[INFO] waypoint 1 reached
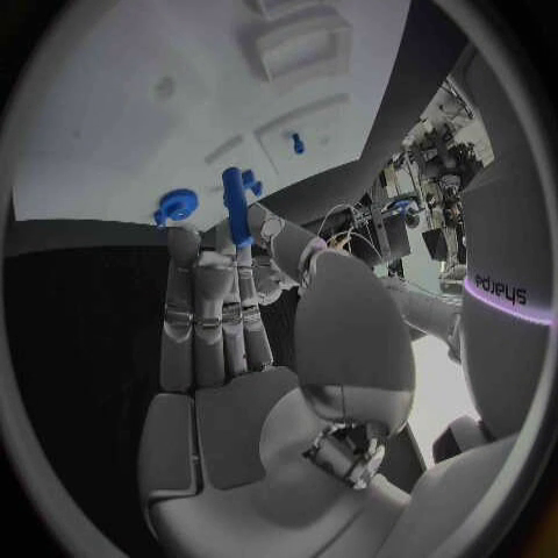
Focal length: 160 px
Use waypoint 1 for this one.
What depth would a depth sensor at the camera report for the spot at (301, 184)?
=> The range from the camera to the spot at (301, 184) is 32.0 cm.
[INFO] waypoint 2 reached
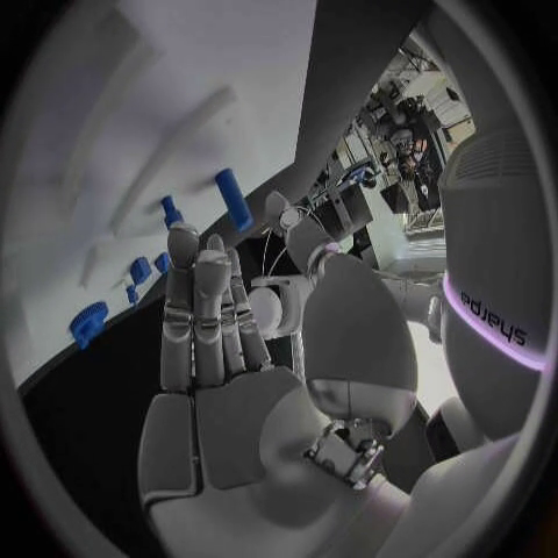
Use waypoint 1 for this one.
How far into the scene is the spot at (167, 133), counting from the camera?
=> Seen from the camera, the spot at (167, 133) lies at a depth of 9.9 cm.
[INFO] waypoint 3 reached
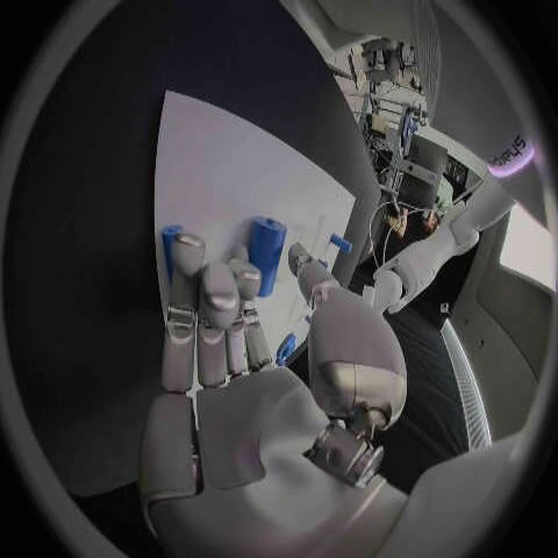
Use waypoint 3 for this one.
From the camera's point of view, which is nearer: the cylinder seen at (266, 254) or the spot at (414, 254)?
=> The cylinder seen at (266, 254) and the spot at (414, 254) differ in depth, and the closer of them is the cylinder seen at (266, 254).
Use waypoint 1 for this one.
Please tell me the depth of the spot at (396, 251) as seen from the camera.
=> The camera depth at the spot at (396, 251) is 111.8 cm.
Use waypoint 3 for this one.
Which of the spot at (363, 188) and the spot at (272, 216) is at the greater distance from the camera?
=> When the spot at (363, 188) and the spot at (272, 216) are compared by camera distance, the farther is the spot at (363, 188).
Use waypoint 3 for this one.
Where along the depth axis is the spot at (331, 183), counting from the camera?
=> The depth of the spot at (331, 183) is 22.6 cm.
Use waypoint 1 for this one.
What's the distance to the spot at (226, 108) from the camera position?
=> The spot at (226, 108) appears at a camera distance of 10.5 cm.
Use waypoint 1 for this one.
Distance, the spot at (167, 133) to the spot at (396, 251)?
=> Measured point to point, the spot at (167, 133) and the spot at (396, 251) are 155.5 cm apart.
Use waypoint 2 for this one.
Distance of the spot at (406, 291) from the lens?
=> The camera sees the spot at (406, 291) at a depth of 33.7 cm.
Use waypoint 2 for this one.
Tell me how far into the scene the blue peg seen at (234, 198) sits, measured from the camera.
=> In camera coordinates, the blue peg seen at (234, 198) has a depth of 11.5 cm.
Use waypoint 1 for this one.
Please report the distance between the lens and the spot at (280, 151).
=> Measured from the camera, the spot at (280, 151) is 18.9 cm away.
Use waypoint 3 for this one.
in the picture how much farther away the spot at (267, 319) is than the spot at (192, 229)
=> Along the viewing axis, the spot at (267, 319) lies beyond the spot at (192, 229) by 14.1 cm.
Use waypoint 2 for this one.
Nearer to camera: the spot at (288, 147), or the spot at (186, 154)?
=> Looking at the spot at (288, 147) and the spot at (186, 154), what sits nearer the lens is the spot at (186, 154).
